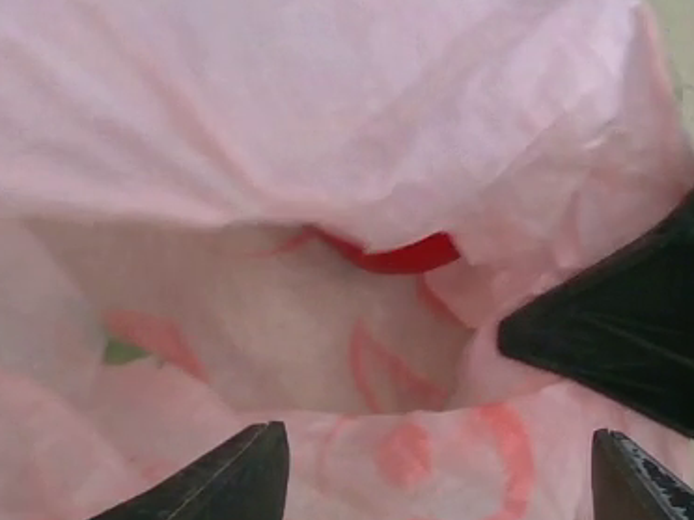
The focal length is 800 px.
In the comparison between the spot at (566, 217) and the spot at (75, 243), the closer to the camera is the spot at (566, 217).
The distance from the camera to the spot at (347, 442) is 11 in.
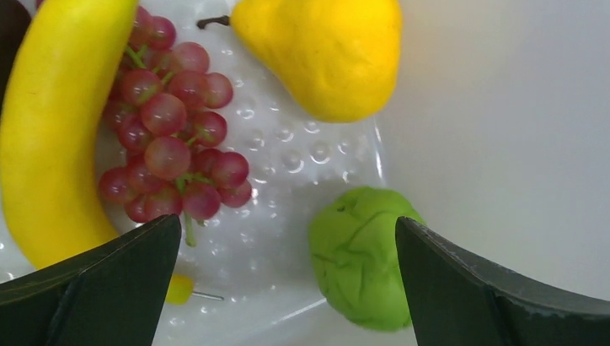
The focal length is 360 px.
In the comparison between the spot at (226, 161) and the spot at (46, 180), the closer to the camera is the spot at (46, 180).
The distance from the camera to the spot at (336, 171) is 9 in.
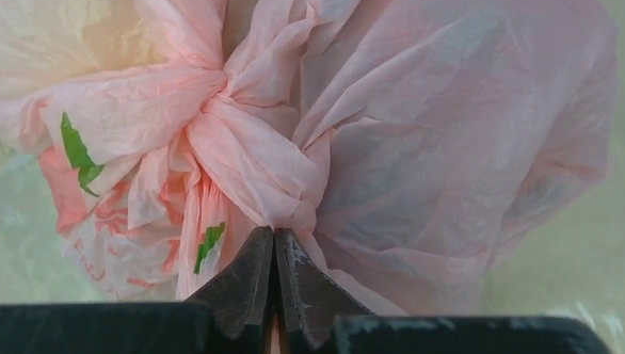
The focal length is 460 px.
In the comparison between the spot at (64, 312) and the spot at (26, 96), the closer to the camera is the spot at (64, 312).
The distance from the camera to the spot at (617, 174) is 8 in.
